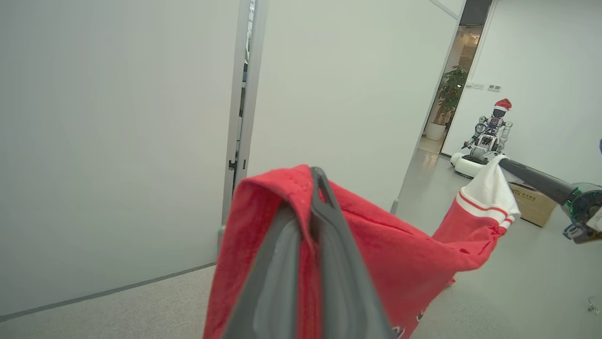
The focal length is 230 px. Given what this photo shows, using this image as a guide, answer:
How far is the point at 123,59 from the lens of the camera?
1.779 feet

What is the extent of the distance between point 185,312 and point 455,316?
566 millimetres

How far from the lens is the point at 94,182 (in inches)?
23.29

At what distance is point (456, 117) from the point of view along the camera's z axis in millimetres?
3747

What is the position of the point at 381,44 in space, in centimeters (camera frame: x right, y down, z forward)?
(33.2, -48.9, 94.3)

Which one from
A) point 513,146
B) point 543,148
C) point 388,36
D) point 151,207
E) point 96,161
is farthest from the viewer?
point 513,146

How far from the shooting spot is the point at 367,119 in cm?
105.4

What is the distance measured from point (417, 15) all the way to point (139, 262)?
145.5cm

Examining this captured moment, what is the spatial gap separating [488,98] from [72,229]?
14.994ft

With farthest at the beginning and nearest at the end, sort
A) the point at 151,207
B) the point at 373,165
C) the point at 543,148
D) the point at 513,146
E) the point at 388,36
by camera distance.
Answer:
the point at 513,146 > the point at 543,148 > the point at 373,165 > the point at 388,36 > the point at 151,207

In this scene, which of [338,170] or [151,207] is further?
[338,170]

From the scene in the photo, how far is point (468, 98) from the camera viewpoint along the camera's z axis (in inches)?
142.09

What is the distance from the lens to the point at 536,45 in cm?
287.1

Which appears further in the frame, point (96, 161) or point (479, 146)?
point (479, 146)

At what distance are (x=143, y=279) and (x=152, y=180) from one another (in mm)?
363

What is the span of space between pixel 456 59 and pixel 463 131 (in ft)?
4.31

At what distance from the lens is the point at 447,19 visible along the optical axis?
1.08 meters

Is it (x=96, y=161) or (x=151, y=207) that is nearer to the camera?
(x=96, y=161)

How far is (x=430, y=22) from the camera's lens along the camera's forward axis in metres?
1.04

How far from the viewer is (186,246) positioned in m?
0.81

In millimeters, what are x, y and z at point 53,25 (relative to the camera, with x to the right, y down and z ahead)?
(-533, -294, 453)

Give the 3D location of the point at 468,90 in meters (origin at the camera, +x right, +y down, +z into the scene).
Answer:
(2.681, -1.148, 3.608)

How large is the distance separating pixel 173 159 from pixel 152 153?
0.191 feet
